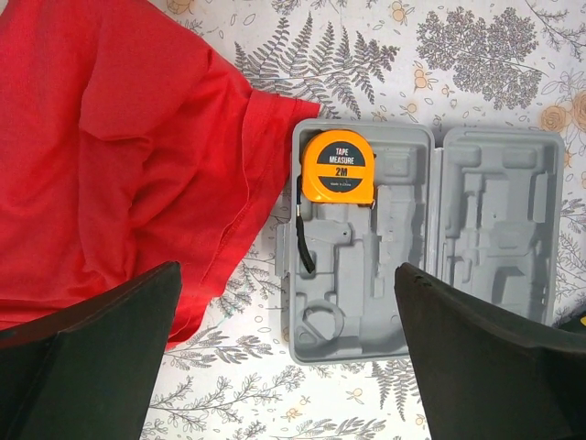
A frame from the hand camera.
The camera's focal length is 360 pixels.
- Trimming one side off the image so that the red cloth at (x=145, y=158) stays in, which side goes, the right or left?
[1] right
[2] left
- [1] right
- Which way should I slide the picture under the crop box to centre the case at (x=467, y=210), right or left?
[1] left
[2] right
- [1] left
